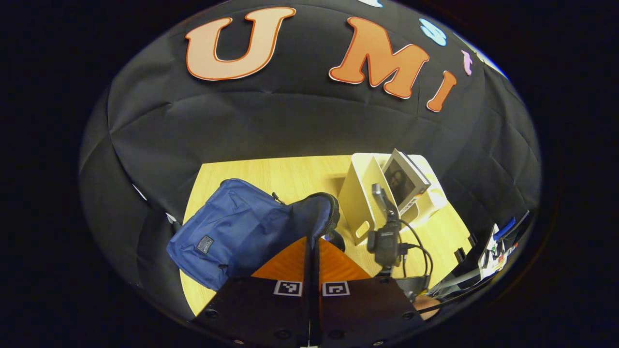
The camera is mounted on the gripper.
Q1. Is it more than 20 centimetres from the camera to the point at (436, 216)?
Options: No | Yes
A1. Yes

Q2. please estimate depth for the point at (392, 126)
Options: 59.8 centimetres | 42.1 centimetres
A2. 59.8 centimetres

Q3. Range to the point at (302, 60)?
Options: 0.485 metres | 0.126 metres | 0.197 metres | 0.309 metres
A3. 0.309 metres

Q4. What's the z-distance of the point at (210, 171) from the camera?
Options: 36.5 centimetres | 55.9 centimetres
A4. 55.9 centimetres

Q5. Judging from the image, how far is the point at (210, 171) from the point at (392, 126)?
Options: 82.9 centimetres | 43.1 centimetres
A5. 82.9 centimetres

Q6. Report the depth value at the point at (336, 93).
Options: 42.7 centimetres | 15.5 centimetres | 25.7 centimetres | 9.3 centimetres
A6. 42.7 centimetres

